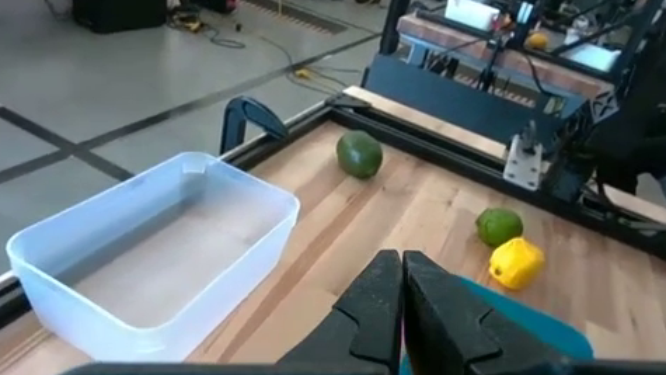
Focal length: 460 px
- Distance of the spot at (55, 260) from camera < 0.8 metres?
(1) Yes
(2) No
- 1
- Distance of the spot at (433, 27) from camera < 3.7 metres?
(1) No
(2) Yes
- 2
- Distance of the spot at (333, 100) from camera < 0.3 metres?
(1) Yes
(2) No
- 2
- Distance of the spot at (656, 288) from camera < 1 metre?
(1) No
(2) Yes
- 2
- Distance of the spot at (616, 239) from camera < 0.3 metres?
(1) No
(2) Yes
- 1
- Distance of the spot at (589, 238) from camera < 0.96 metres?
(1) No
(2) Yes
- 2
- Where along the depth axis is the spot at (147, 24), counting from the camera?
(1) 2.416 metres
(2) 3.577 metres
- 2
